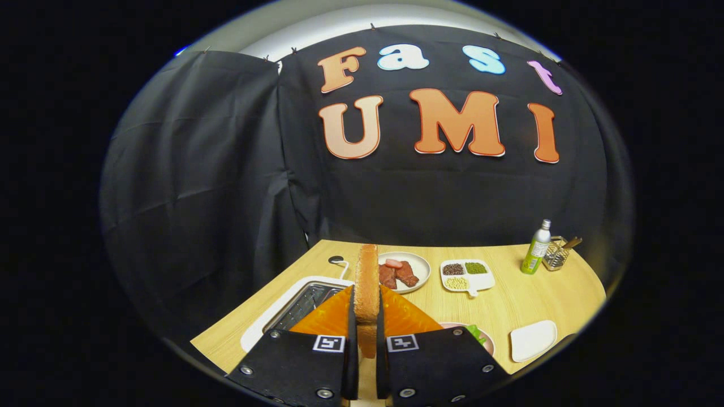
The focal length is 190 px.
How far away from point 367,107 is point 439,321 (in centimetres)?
90.0

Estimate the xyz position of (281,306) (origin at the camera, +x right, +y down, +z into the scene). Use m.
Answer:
(-0.122, 0.157, 0.211)

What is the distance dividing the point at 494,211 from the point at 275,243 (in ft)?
3.35

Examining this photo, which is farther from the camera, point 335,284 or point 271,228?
point 271,228

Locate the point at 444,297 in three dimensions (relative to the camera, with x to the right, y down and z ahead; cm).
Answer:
(20.4, 26.1, 40.6)

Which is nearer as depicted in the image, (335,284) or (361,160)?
(335,284)

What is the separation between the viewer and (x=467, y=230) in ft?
2.32

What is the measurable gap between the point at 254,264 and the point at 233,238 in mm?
177

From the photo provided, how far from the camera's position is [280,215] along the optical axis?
2.844 feet

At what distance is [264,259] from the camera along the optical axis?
2.556 feet

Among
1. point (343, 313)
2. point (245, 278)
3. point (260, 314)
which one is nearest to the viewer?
point (343, 313)

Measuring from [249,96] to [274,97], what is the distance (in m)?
0.16

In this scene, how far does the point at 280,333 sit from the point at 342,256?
0.60 meters

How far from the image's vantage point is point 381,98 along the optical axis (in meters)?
0.65

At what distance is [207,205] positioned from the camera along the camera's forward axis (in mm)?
556

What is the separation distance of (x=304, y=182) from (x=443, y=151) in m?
0.69

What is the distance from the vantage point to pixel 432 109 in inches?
23.44

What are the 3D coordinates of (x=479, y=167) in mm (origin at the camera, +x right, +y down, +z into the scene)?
(439, -197, 612)

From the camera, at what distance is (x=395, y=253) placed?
602mm

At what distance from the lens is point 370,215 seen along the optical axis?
86.9 cm

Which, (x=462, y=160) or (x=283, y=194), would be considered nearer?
(x=462, y=160)

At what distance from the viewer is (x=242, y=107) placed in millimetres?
619

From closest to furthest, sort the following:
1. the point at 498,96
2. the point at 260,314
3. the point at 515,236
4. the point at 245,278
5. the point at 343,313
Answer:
1. the point at 343,313
2. the point at 260,314
3. the point at 498,96
4. the point at 515,236
5. the point at 245,278
